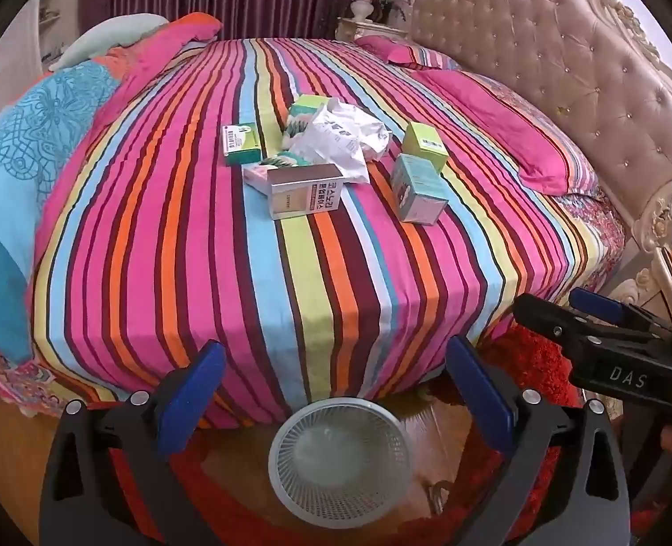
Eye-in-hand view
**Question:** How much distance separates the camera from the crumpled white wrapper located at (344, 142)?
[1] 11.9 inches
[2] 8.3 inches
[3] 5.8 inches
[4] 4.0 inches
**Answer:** [1]

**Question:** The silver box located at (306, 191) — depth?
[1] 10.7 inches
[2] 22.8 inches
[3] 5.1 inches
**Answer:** [1]

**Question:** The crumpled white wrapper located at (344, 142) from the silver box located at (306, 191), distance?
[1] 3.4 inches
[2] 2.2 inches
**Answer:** [1]

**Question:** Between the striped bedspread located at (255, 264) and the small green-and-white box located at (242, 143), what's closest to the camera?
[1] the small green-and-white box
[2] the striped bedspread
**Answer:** [2]

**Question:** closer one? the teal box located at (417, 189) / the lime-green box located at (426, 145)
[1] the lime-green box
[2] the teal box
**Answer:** [2]

